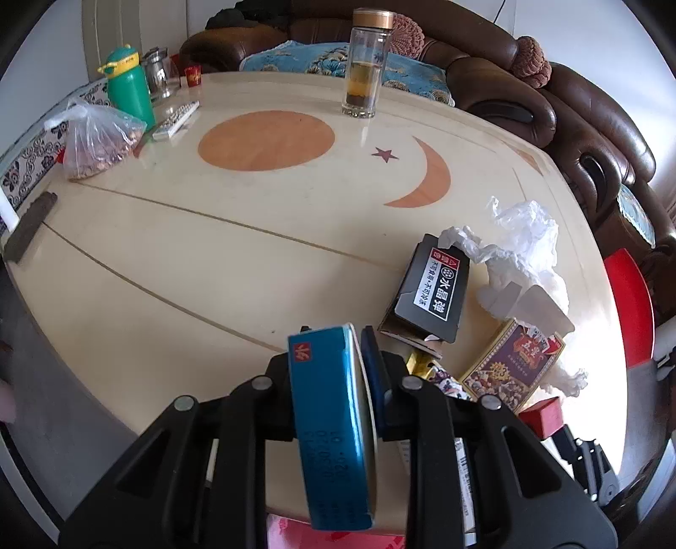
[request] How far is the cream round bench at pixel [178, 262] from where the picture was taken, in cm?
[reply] Depth: 21.3 cm.
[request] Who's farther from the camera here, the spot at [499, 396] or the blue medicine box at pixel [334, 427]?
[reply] The spot at [499, 396].
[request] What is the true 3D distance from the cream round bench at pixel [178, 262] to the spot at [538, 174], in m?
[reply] They're about 0.649 m apart.
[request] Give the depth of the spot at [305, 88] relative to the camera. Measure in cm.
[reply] 47.7 cm, roughly.
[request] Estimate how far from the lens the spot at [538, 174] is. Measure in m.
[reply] It's about 0.409 m away.
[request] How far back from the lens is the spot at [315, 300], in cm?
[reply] It's about 20.8 cm away.
